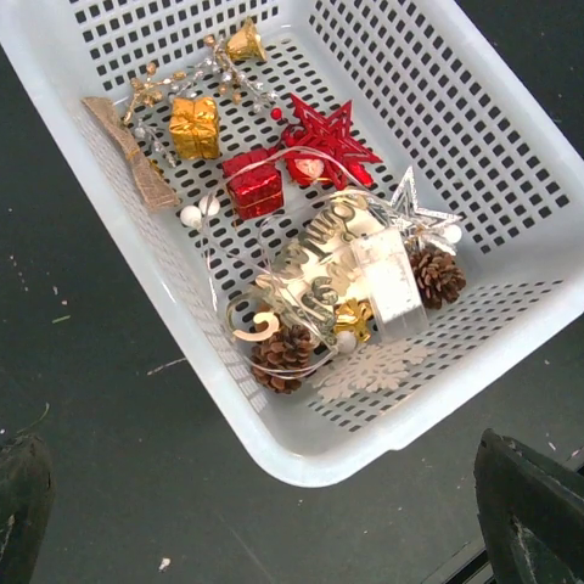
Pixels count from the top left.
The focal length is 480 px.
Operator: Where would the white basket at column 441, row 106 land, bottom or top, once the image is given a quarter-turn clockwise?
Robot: bottom
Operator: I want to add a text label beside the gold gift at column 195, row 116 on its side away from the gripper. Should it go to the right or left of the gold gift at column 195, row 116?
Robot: left
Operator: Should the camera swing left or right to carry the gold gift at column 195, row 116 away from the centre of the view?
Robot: right
